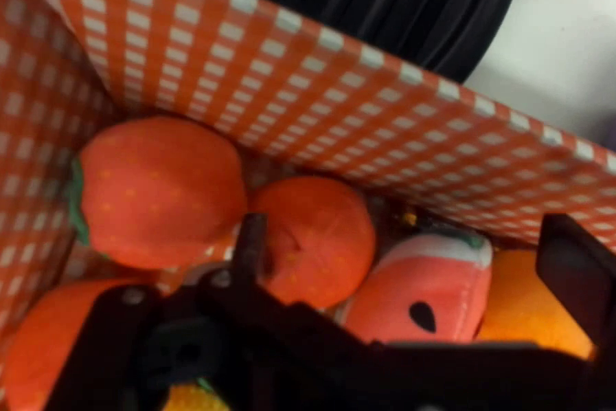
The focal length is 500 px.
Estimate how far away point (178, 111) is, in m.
0.189
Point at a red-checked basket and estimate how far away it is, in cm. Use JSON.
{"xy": [275, 67], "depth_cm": 13.4}
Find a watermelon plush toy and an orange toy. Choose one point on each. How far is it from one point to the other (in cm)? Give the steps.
Watermelon plush toy: pixel (421, 294), depth ≈ 17.0 cm
Orange toy: pixel (525, 301), depth ≈ 18.7 cm
Offset in the image plane ≈ 4.3 cm
Depth offset = 18.7 − 17.0 = 1.7 cm
Distance = √(offset in the image plane² + depth offset²) = √(4.3² + 1.7²) = 4.6 cm
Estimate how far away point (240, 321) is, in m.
0.099
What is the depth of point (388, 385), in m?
0.076
